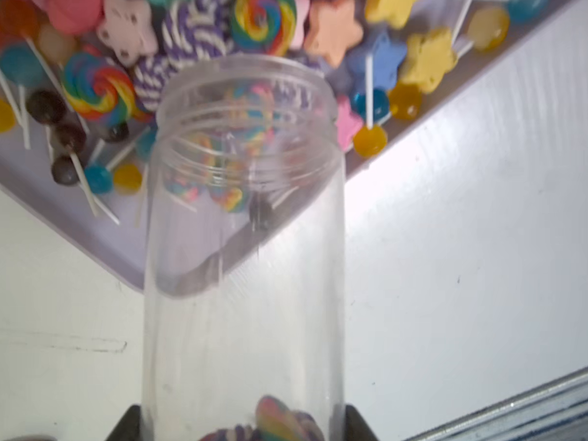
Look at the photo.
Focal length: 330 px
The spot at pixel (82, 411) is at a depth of 24 cm.
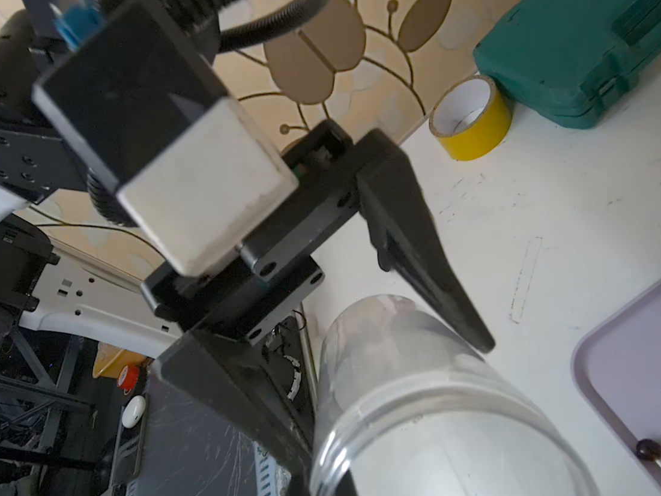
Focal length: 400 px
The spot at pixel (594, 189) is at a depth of 41 cm.
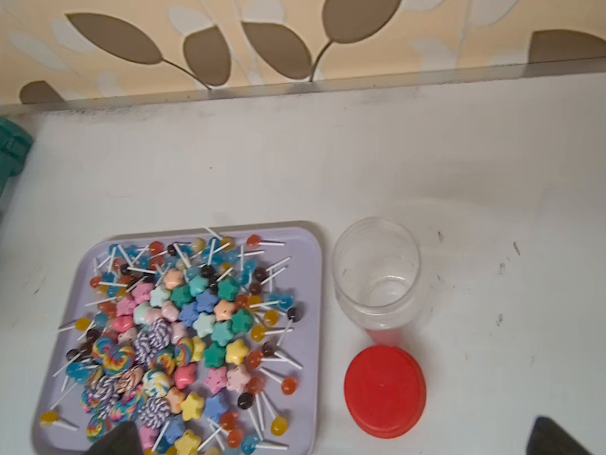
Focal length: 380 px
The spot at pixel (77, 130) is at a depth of 61 cm.
